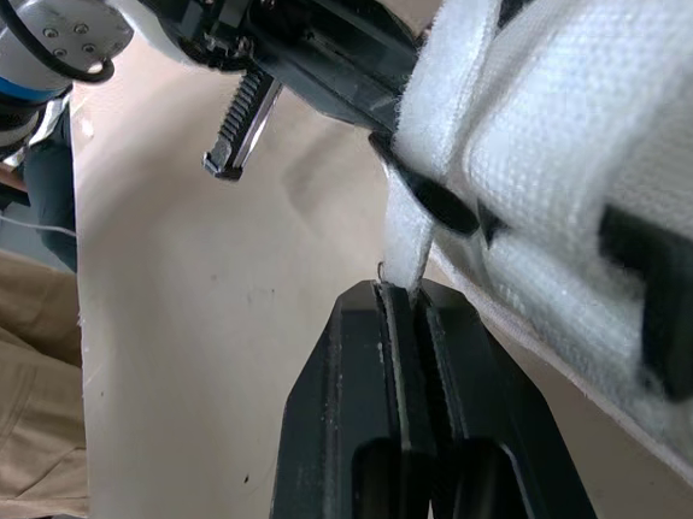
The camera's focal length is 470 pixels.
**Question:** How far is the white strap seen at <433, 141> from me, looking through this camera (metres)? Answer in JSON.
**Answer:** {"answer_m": 0.071}

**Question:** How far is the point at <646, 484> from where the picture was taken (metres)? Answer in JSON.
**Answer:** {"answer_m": 0.092}

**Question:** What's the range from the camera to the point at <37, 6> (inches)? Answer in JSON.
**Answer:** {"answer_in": 7.4}

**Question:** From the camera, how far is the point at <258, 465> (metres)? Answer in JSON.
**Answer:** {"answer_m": 0.152}

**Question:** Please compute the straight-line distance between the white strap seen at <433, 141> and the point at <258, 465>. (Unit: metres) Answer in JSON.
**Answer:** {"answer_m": 0.123}

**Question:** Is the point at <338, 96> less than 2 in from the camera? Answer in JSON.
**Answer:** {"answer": false}

